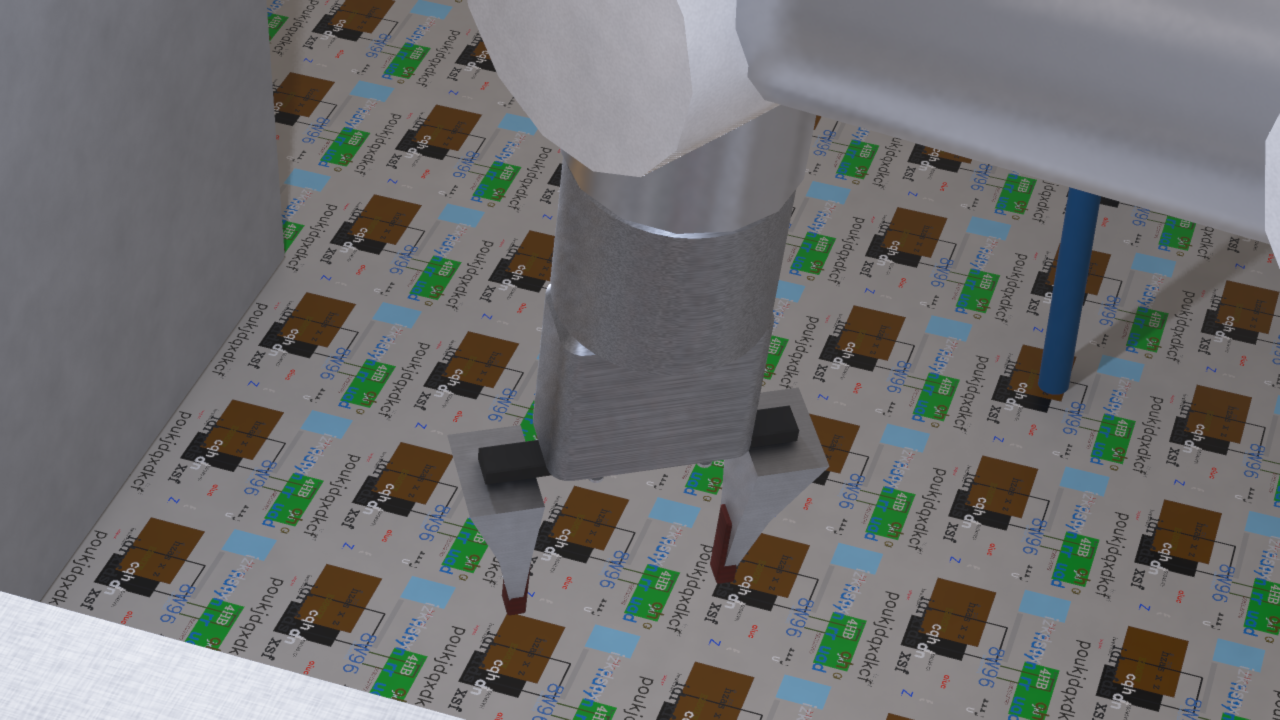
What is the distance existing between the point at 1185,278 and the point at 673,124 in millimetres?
2047

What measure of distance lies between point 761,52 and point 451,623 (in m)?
1.655

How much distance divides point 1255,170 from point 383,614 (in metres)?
1.774

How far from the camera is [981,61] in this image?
1.969ft

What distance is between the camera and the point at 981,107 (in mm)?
606

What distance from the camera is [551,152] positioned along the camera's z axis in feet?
9.095

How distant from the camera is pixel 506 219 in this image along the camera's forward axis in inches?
105.79

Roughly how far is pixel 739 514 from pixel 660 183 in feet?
0.596

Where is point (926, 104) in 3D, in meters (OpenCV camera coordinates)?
(0.064, -0.057, 0.620)

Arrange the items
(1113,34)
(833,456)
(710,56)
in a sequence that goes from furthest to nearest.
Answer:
1. (833,456)
2. (710,56)
3. (1113,34)

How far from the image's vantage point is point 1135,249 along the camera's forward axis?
267.8cm

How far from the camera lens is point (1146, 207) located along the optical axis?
1.966 ft

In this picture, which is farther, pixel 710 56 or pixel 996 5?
pixel 710 56

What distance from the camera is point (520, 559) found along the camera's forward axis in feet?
2.820

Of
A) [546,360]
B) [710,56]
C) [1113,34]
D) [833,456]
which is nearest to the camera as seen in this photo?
[1113,34]

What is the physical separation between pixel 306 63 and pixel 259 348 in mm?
458

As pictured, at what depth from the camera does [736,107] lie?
673 mm

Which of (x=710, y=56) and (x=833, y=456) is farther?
(x=833, y=456)

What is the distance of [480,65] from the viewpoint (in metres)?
2.885

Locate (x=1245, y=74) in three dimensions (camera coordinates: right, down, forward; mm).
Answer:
(120, -57, 551)

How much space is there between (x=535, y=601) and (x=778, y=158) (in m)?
1.597

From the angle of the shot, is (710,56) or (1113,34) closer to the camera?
(1113,34)

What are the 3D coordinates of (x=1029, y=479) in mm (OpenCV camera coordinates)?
(340, 104, 2425)
